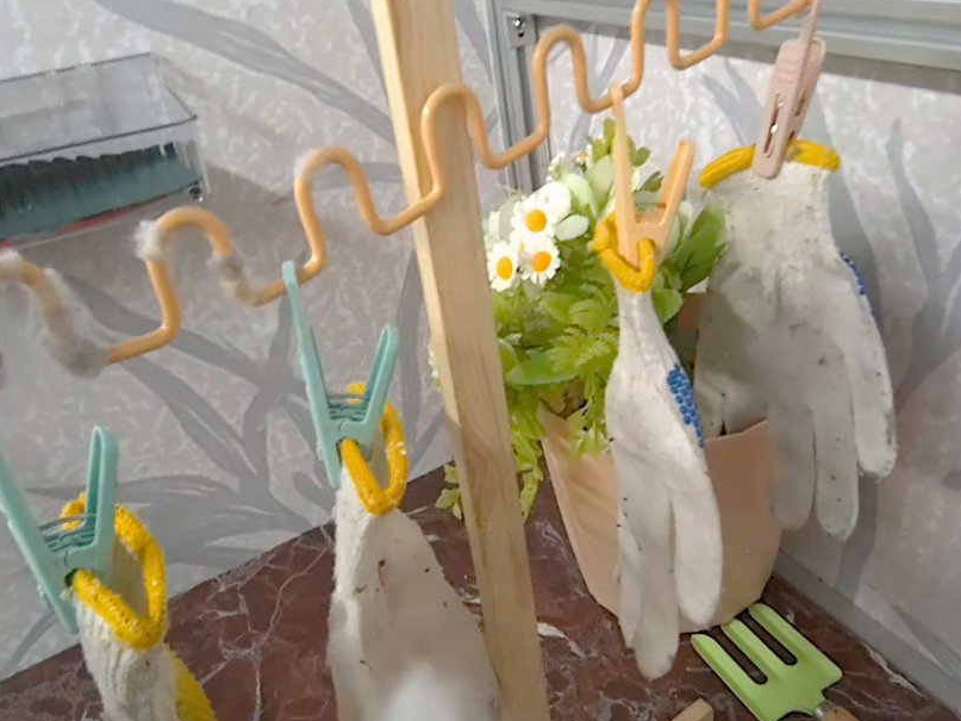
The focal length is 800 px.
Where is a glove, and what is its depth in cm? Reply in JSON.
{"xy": [792, 345], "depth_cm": 43.1}
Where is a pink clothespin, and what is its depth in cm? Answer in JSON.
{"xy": [800, 61], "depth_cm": 35.8}
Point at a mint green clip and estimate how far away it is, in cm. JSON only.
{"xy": [62, 547], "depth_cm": 22.8}
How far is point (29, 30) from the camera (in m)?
0.56
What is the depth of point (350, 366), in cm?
79.3
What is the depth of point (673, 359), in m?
0.34
